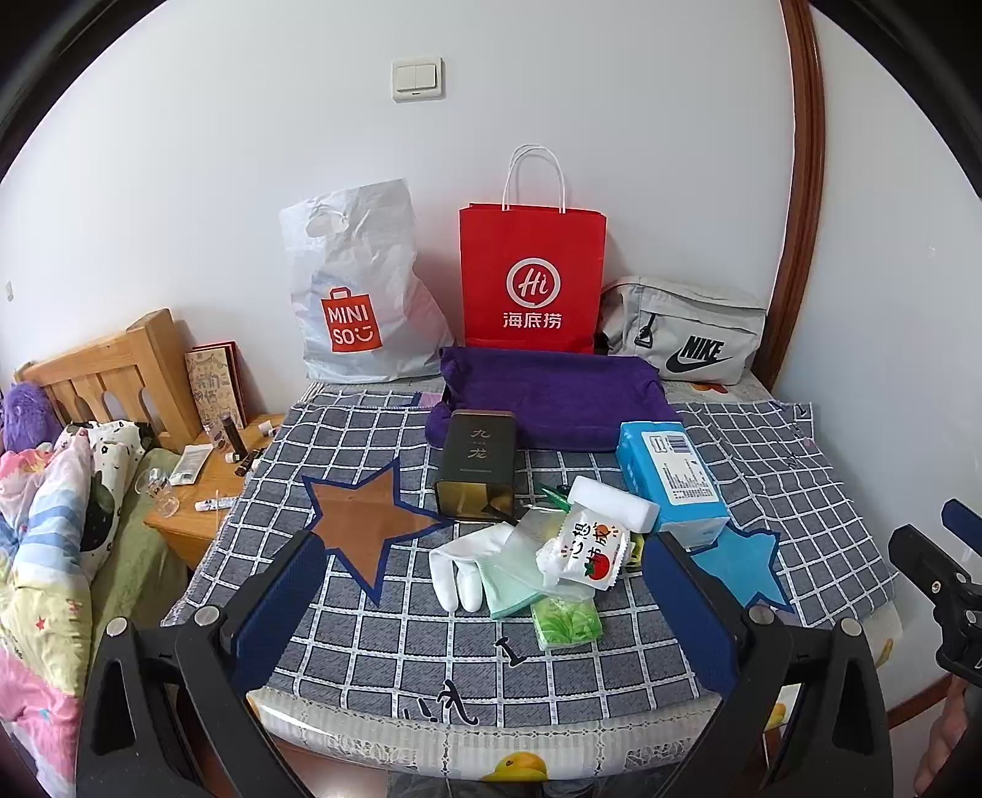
Query: How far does the dark tin extend at its longest? A rough figure will do.
Result: The object referred to as the dark tin is roughly 13 cm long.
Query: Between the wooden nightstand at pixel (208, 490) and the blue tissue pack at pixel (668, 479), how far is it? A rough figure will do.
Result: The distance of the blue tissue pack at pixel (668, 479) from the wooden nightstand is about 82 cm.
Query: How far off is the green cloth at pixel (513, 588) from whoever took this picture? A rough figure will do.
Result: The z-distance from the camera to the green cloth at pixel (513, 588) is 30 cm.
Query: nearer the camera? the white sponge block or the grey Nike pouch
Result: In this photo, of the white sponge block and the grey Nike pouch, the one closer to the camera is the white sponge block.
Query: How far from the green tissue pack at pixel (564, 622) is the checked cloth at pixel (381, 638)? A rough figure will do.
Result: From the checked cloth at pixel (381, 638) to the green tissue pack at pixel (564, 622) it is 16 cm.
